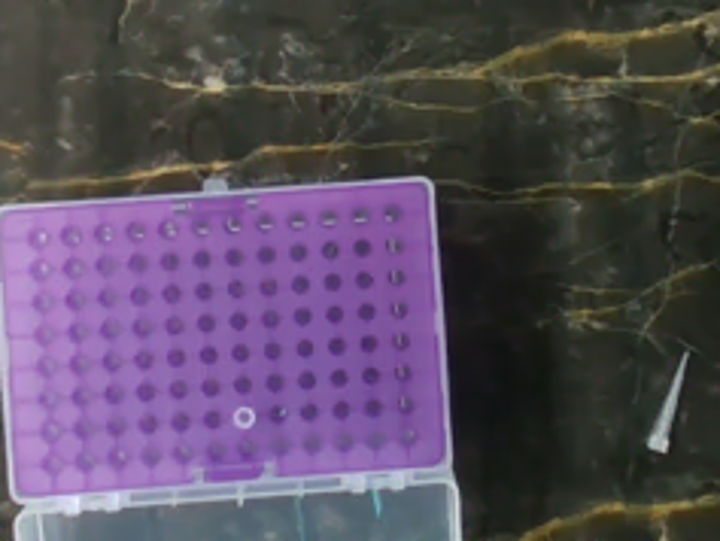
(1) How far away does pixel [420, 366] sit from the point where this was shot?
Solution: 382 mm
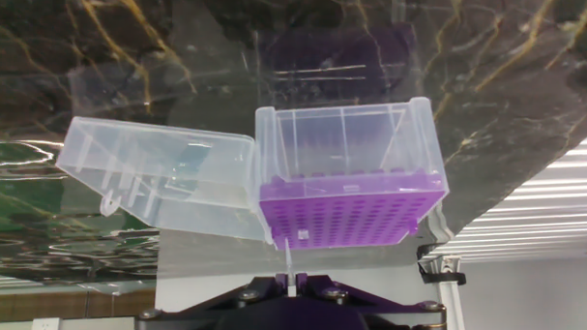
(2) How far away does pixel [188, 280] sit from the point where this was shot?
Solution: 769 mm
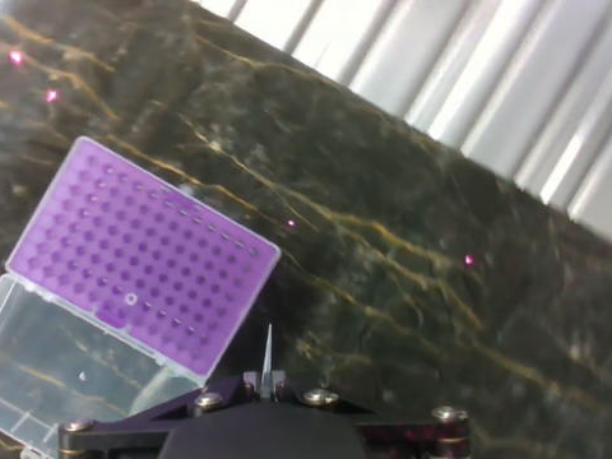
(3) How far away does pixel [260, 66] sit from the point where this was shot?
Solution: 354 mm
